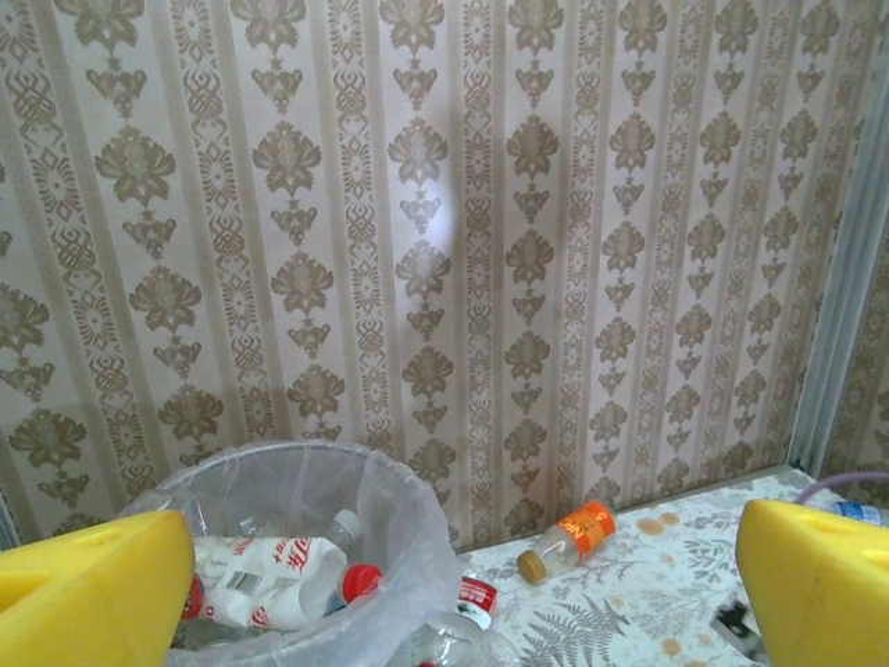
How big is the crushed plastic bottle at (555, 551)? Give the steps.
Actual size ≈ 15.9 cm
Endpoints: (523, 576), (610, 510)
Size in the image = √((610 − 523)² + (576 − 510)²) = 109 px
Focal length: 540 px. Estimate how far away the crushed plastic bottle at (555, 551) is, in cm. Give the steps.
Depth = focal length × actual size ÷ size in the image = 540 × 15.9 ÷ 109 = 78.8 cm
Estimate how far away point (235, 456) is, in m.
0.556
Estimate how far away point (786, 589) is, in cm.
8.0
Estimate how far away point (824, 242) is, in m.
0.854
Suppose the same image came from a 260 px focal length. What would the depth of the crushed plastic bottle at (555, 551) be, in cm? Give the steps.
Depth = focal length × actual size ÷ size in the image = 260 × 15.9 ÷ 109 = 37.9 cm
